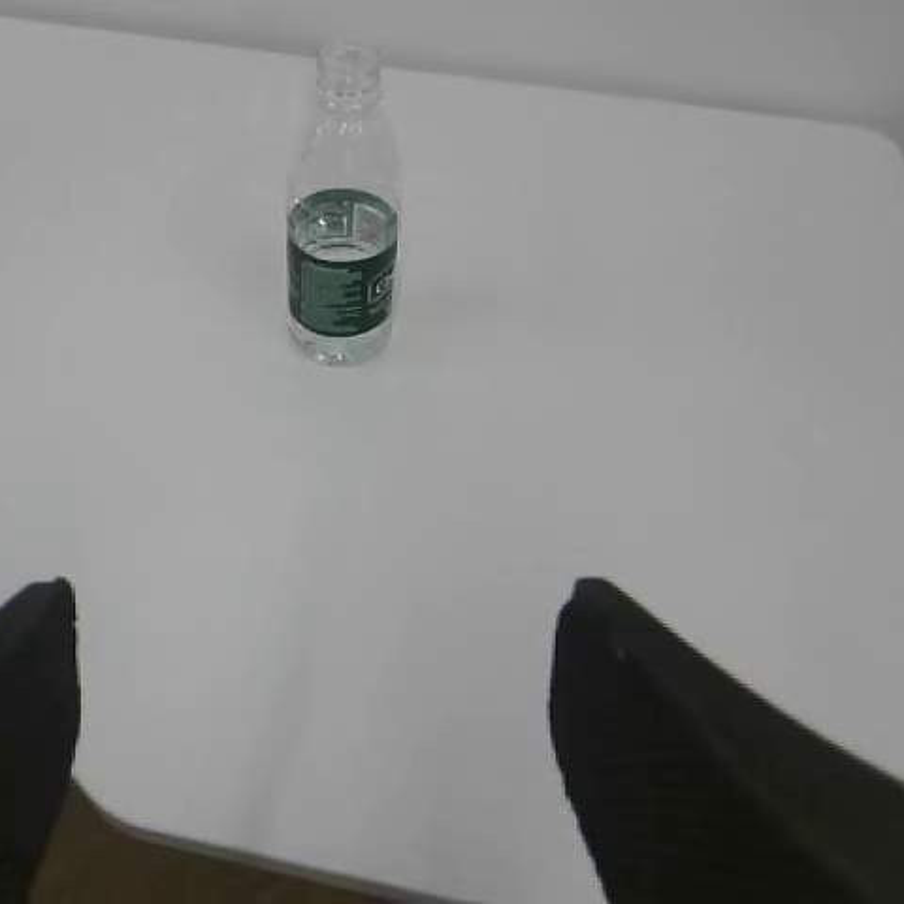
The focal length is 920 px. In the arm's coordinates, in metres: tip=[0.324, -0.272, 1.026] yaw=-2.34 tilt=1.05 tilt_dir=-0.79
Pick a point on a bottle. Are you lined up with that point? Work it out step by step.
Bottle: pixel (343, 208)
Going straight down, the gripper lands: below the image
Error right in the image ≈ 0.029 m
Error up in the image ≈ 0.292 m
Image right, in the arm's axes = (cos(yaw), sin(yaw)) = (cos(-2.34), sin(-2.34)) = (-0.696, -0.718)
Image up, in the arm's axes = (-sin(yaw), cos(yaw)) = (0.718, -0.696)
Move = error right * image right + error up * image up = 0.029 * (-0.696, -0.718) + 0.292 * (0.718, -0.696) = (0.189, -0.224) m
Goal = tip + move = (0.324, -0.272) + (0.189, -0.224) = (0.513, -0.496) m
Distance to move = sqrt(0.189^2 + (-0.224)^2) = 0.293 m
Lined up (within 0.02 m)? 0.293 >= 0.02, so no
